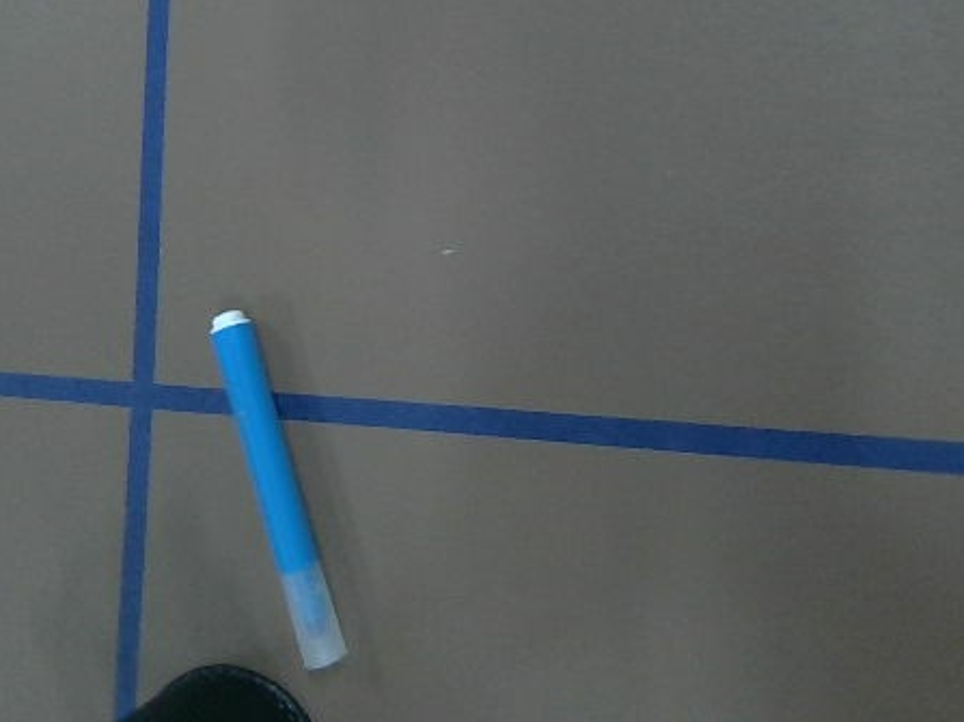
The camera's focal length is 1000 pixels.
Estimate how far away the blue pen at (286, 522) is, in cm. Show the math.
Actual size ~ 13.3 cm
Edge pixels: (226, 311), (327, 664)
Size in the image = sqrt((327 - 226)**2 + (664 - 311)**2) = 367 px
Depth = focal length * actual size / size in the image = 1000 * 13.3 / 367 = 36.2 cm
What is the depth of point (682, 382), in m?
0.332
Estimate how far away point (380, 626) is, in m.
0.361
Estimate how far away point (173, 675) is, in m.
0.385
